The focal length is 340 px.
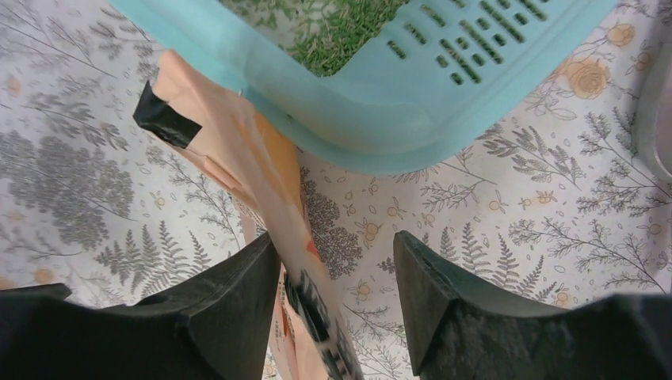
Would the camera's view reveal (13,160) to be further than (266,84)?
Yes

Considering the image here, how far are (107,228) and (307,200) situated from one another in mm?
205

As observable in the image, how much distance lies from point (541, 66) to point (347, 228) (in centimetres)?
19.3

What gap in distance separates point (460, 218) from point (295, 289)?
0.21 metres

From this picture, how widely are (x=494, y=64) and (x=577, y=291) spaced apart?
23.9 centimetres

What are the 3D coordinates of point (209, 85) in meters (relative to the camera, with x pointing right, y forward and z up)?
(-0.047, 0.123, 0.039)

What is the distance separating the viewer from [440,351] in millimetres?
83

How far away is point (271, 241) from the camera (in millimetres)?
129

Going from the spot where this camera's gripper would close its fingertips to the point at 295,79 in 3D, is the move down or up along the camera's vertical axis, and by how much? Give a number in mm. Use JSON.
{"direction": "up", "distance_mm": 79}

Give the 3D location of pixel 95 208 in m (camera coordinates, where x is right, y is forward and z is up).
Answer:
(-0.241, 0.335, -0.015)

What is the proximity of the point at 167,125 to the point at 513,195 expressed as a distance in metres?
0.28

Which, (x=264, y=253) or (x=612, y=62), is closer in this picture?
(x=264, y=253)

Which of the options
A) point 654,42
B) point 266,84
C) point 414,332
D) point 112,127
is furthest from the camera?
point 112,127

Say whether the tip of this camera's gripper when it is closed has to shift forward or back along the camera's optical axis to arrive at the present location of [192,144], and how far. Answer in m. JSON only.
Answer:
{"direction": "back", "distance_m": 0.028}

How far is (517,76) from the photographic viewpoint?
0.19 m

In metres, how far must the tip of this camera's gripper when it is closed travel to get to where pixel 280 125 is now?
0.09

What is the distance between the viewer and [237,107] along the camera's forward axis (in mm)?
134

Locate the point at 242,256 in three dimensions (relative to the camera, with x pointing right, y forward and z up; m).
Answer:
(-0.031, 0.109, -0.020)

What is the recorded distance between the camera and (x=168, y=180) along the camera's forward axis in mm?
322

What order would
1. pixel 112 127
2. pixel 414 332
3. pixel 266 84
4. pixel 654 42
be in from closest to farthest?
pixel 414 332 → pixel 266 84 → pixel 654 42 → pixel 112 127

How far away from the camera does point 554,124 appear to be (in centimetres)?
28.1

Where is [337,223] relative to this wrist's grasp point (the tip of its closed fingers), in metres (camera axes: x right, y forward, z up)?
(0.000, 0.164, -0.009)

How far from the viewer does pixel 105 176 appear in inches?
12.89

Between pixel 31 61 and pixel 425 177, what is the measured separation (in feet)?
1.24

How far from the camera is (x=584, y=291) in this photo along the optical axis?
303mm

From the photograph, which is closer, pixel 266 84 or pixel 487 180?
pixel 266 84

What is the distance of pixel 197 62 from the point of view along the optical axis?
0.20m
